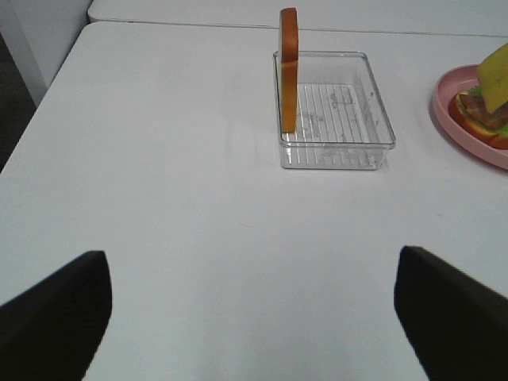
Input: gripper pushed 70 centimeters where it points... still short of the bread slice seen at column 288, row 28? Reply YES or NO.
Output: NO
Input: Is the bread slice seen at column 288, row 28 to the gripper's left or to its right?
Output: right
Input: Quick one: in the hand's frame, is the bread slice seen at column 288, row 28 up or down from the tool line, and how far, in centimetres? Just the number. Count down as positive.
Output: -6.8
